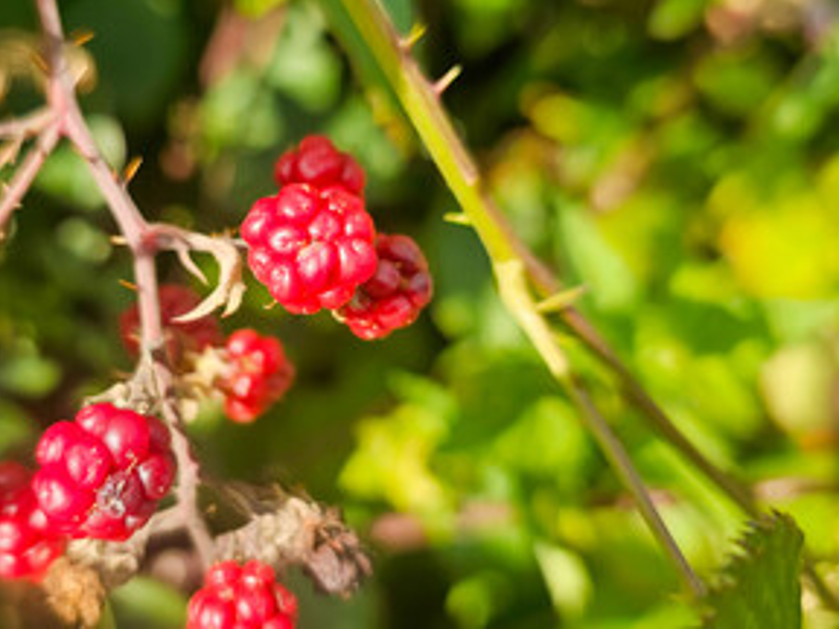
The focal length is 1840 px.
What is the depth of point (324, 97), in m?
0.272
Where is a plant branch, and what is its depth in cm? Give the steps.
Position in the image: (589, 412)
Edge pixels: (499, 263), (703, 595)
Size in the image = √((703 - 499)² + (595 - 263)²) = 390 px
Physical size ≈ 4.3 cm
Distance from the camera = focal length · physical size / size in the image = 1840 · 4.3 / 390 = 20.3 cm
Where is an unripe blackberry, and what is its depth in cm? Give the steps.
Position in the image: (103, 473)
Edge pixels: (45, 513), (167, 429)
Size in the image = √((167 - 45)² + (513 - 429)²) = 148 px
Physical size ≈ 1.4 cm
Distance from the camera = focal length · physical size / size in the image = 1840 · 1.4 / 148 = 17.4 cm
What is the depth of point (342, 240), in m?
0.179
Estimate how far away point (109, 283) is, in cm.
25.2
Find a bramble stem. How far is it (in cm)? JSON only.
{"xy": [10, 199], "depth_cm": 18.7}
